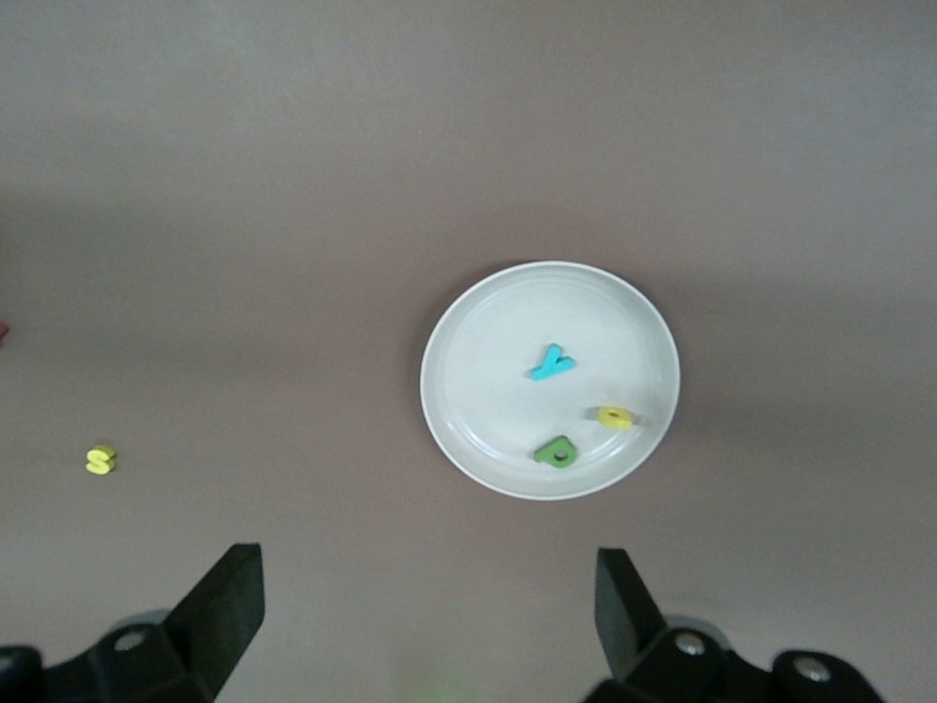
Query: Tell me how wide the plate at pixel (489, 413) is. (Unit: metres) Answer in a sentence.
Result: The span of the plate at pixel (489, 413) from edge to edge is 0.198 metres.
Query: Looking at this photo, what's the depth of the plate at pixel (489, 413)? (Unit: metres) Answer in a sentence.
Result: The z-distance from the camera to the plate at pixel (489, 413) is 0.466 metres.
